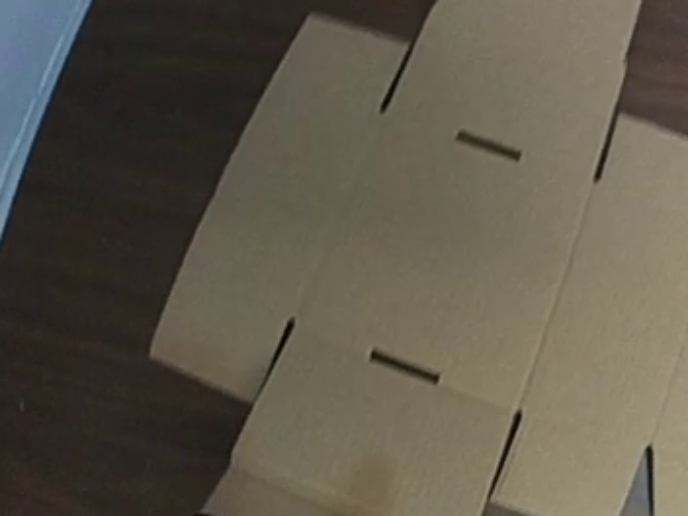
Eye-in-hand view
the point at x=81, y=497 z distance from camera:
25.8 cm
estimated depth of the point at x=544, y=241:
26.7 cm
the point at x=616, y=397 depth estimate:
25.0 cm
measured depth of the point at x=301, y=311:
26.5 cm
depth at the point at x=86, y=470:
26.1 cm
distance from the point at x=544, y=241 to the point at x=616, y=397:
7.3 cm
